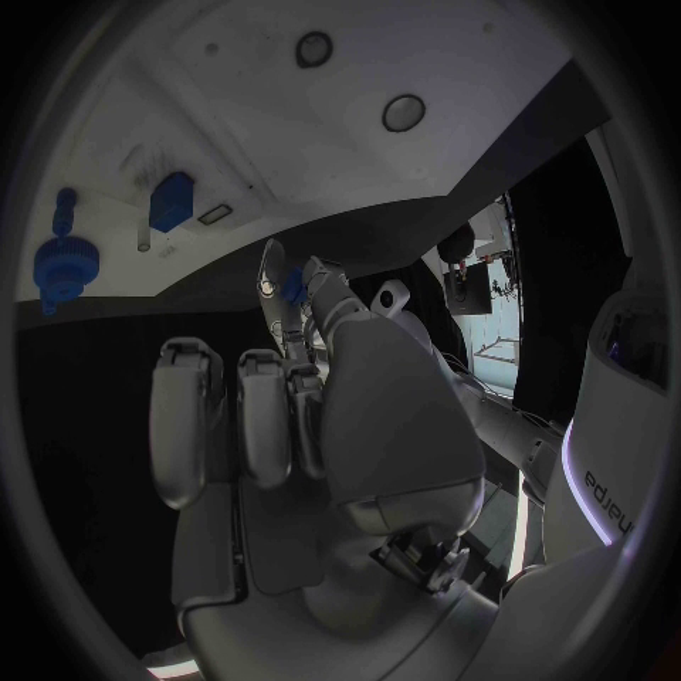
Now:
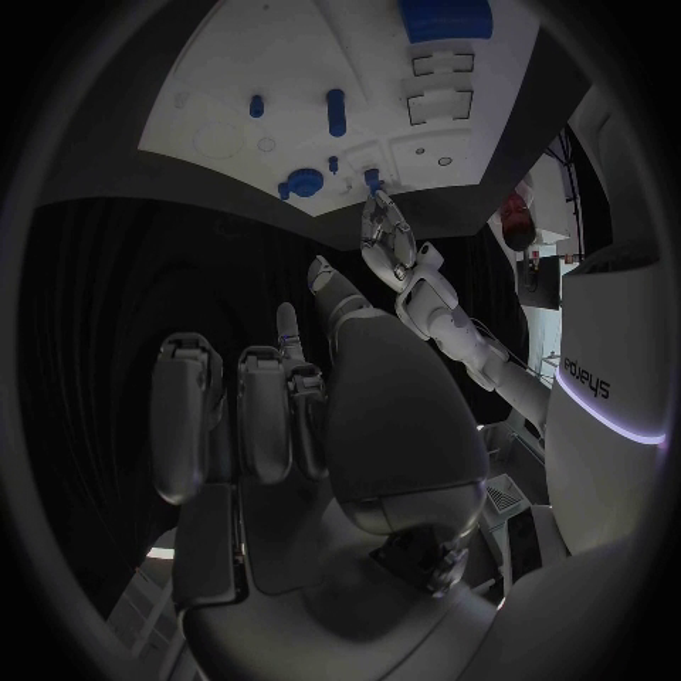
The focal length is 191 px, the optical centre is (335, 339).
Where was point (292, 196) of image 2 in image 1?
[84, 286]
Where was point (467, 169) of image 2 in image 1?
[445, 155]
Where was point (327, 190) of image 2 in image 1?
[130, 260]
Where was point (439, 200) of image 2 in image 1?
[366, 230]
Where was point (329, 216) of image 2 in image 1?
[183, 288]
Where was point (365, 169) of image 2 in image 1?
[155, 187]
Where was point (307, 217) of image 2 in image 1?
[147, 299]
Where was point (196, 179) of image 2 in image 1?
out of view
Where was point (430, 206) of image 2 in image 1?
[351, 241]
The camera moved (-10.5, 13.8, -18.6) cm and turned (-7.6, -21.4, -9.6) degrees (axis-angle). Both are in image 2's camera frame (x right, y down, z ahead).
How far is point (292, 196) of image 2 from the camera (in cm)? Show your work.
Match in image 1: (84, 286)
Lens distortion: too large to triangulate
Depth: about 34.1 cm
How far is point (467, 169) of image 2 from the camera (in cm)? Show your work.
Match in image 1: (445, 155)
Lens distortion: too large to triangulate
Depth: about 23.3 cm
